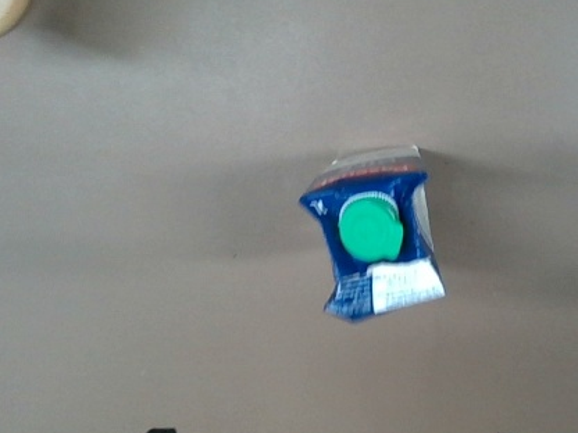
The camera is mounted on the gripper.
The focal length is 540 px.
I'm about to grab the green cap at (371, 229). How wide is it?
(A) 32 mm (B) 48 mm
(A)
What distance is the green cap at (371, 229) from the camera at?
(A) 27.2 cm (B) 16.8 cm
(A)
